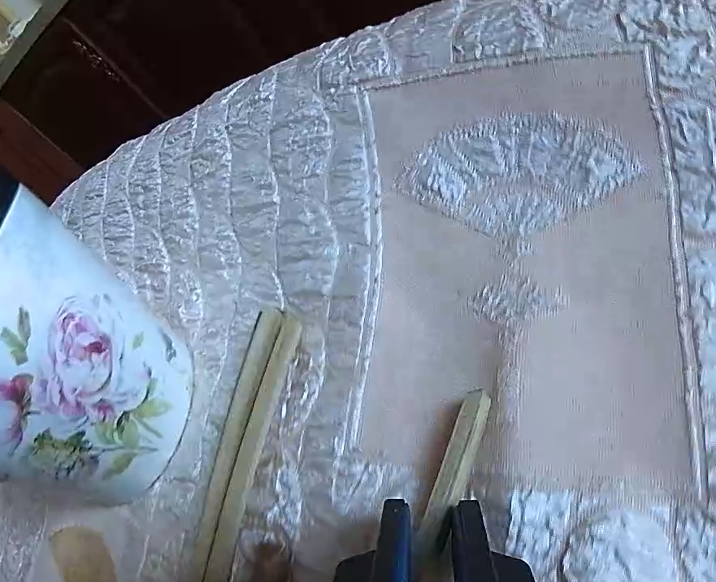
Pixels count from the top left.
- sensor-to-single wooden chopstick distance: 12.5 cm
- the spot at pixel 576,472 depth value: 10.7 cm
